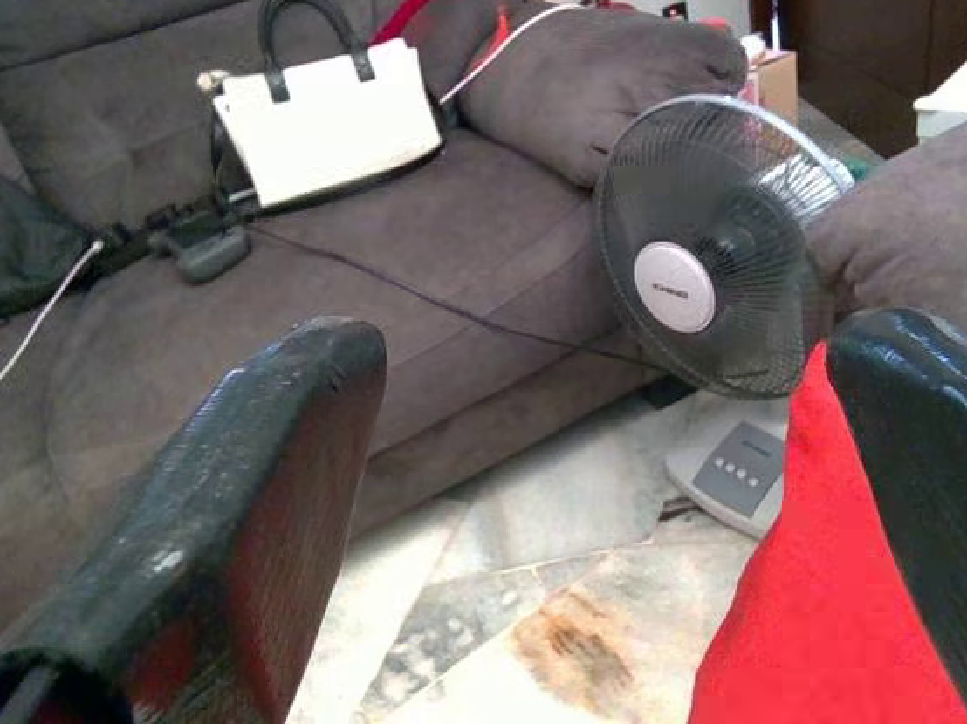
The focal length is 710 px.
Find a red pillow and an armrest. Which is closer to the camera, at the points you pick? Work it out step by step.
Red pillow: at (821, 641), depth ≈ 42.9 cm
Armrest: at (561, 95), depth ≈ 93.0 cm
Depths: 42.9 < 93.0
Closer: red pillow
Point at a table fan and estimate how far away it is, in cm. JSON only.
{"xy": [711, 187], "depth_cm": 69.3}
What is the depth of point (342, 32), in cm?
112.7
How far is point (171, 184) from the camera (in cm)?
108.9
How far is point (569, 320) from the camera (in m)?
0.909
